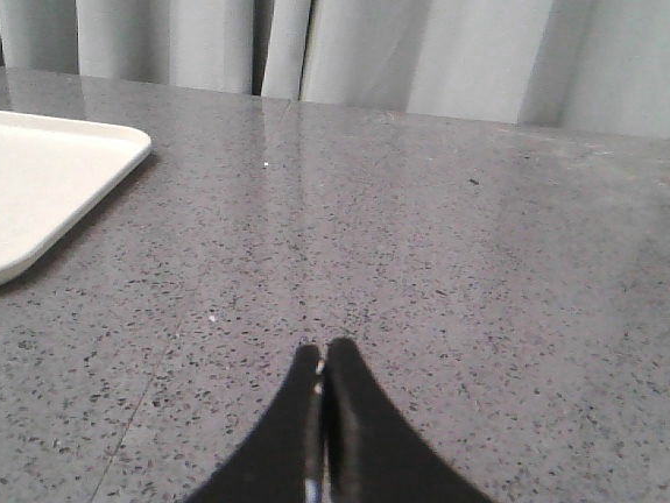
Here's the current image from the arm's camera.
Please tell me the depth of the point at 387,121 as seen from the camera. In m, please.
0.570 m.
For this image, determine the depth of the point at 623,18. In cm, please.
Close to 59.1 cm.
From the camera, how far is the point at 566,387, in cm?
Roughly 24.5 cm from the viewpoint.
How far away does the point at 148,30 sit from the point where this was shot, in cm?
Its depth is about 61.6 cm.
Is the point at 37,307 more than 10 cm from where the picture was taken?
Yes.
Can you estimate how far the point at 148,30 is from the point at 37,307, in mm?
The distance is about 458 mm.
